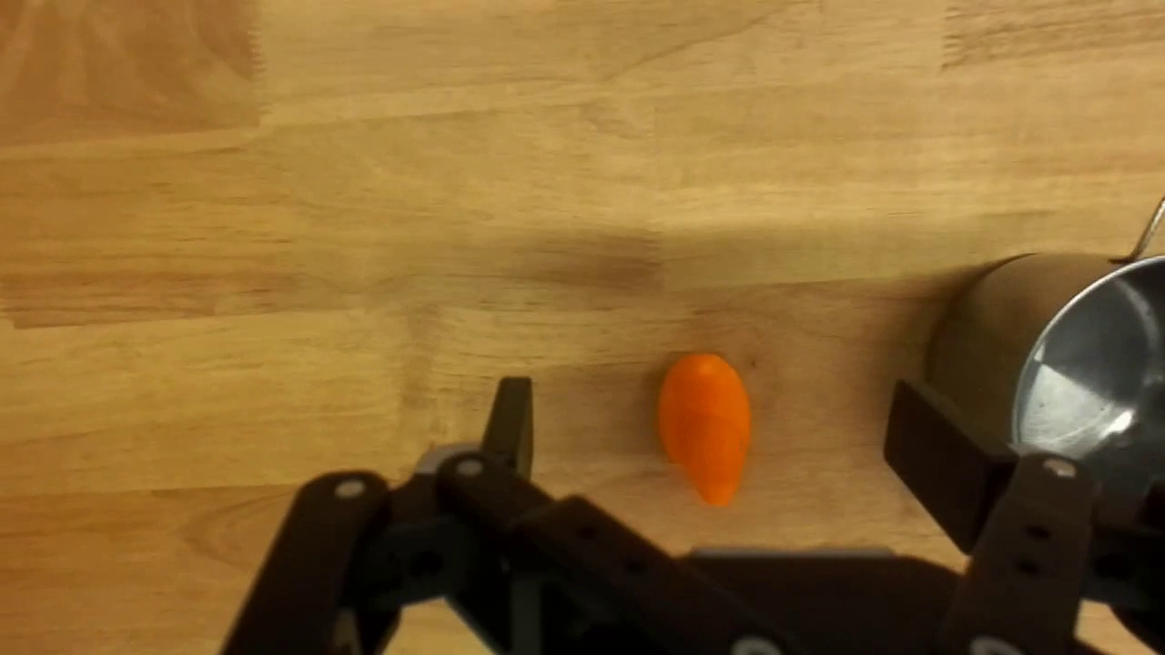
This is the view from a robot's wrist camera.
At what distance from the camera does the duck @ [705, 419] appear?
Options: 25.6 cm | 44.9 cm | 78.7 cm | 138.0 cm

25.6 cm

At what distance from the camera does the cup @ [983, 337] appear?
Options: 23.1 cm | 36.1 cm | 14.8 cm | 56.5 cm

23.1 cm

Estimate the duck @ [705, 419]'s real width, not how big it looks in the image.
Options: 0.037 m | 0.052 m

0.037 m

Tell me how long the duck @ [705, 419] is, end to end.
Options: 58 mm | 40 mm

58 mm

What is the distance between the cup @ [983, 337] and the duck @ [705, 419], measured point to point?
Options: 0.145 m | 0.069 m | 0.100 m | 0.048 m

0.100 m

